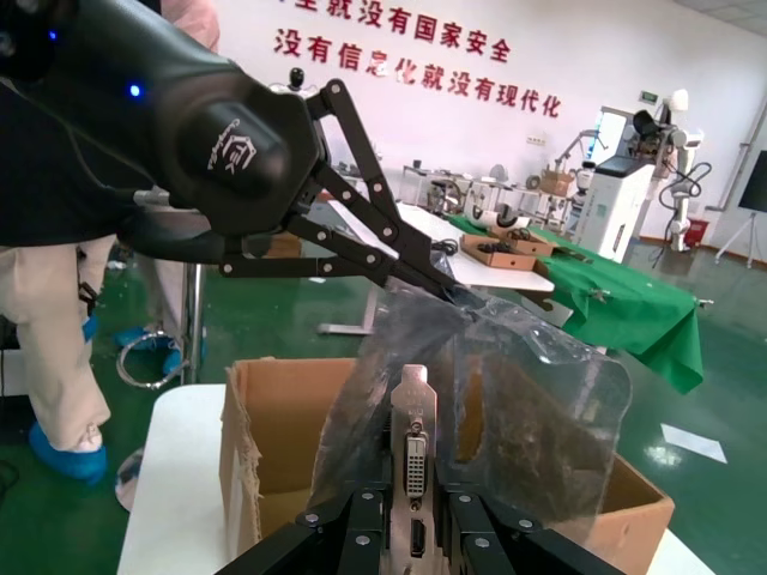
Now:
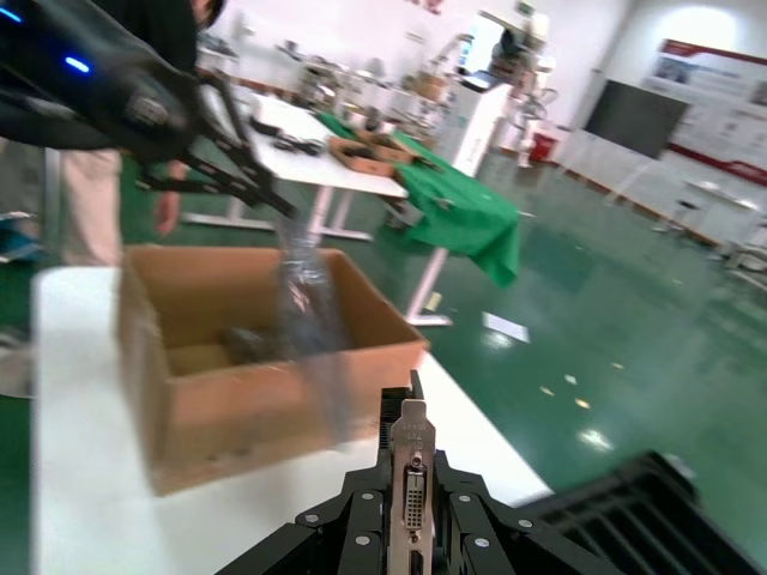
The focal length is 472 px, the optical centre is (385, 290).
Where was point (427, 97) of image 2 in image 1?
[554, 194]
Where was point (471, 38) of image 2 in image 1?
[596, 133]
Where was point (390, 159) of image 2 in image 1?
[530, 253]
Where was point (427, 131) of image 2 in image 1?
[557, 227]
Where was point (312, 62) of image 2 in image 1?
[436, 176]
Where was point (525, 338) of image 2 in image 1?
[720, 457]
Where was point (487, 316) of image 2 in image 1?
[666, 429]
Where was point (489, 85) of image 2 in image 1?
[629, 169]
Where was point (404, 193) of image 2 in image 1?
[552, 287]
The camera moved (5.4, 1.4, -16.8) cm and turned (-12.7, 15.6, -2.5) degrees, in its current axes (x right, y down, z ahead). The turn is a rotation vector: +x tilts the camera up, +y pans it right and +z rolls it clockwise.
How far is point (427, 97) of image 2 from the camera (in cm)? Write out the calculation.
In image 1: (554, 194)
Lens distortion: small
With the camera's turn undone = (554, 194) rotated by (12.7, -15.6, 2.5) degrees = (431, 92)
Parallax in y = 92 - 97 = -5 px, too small to triangulate
Depth by eye ~ 640.6 cm
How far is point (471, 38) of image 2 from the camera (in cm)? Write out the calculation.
In image 1: (596, 133)
Lens distortion: small
With the camera's turn undone = (596, 133) rotated by (12.7, -15.6, 2.5) degrees = (477, 32)
Parallax in x = 477 - 471 = 6 px, too small to triangulate
Depth by eye ~ 748.5 cm
